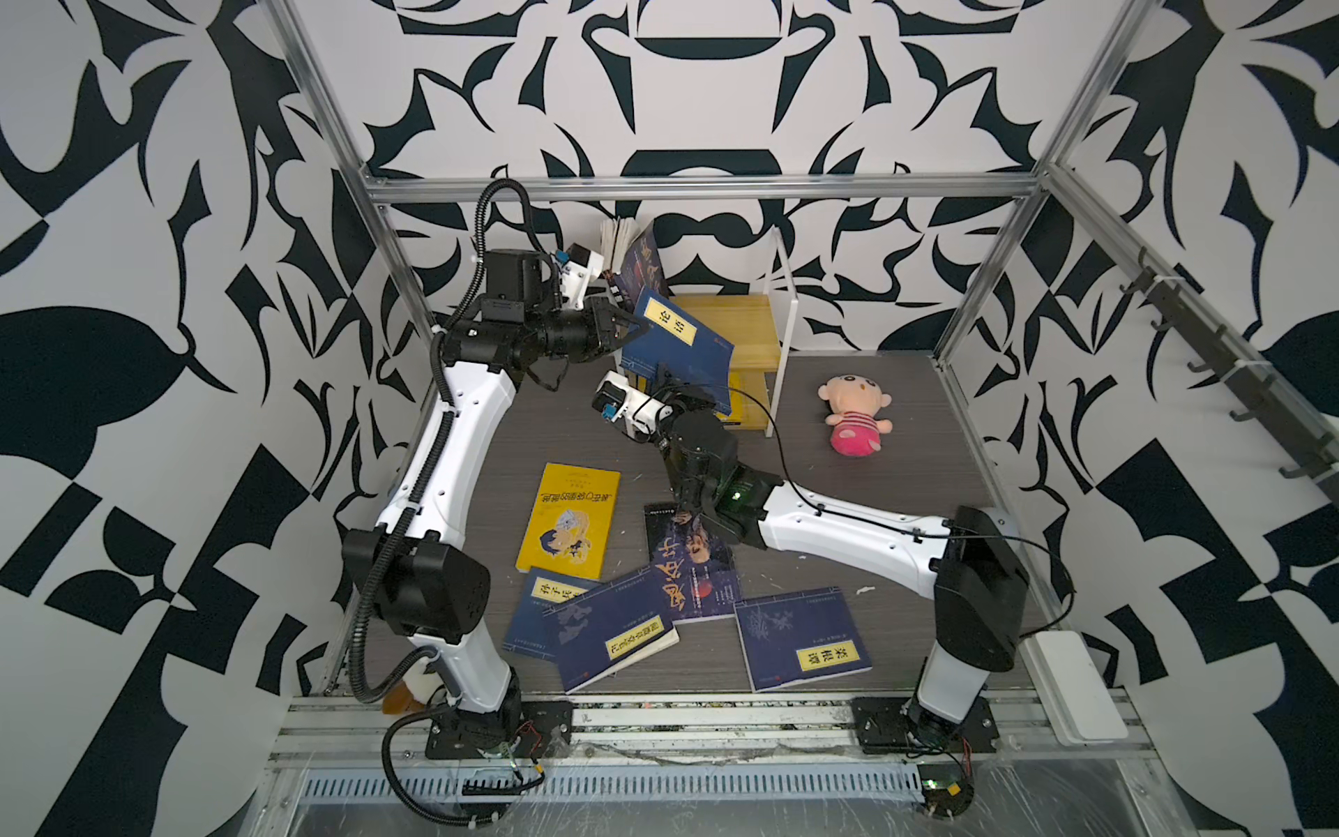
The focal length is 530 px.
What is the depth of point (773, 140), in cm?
90.7
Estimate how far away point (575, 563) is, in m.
0.91
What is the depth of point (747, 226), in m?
1.04
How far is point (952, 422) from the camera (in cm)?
114.0
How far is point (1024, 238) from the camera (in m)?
1.02
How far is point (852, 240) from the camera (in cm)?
107.5
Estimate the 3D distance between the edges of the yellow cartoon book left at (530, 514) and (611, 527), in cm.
15.0
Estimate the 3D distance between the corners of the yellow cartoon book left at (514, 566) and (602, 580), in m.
0.15
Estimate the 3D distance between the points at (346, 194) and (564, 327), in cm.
60.2
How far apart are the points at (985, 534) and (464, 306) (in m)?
0.57
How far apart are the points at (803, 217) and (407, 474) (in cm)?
85.7
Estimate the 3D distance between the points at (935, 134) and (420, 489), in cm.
97.1
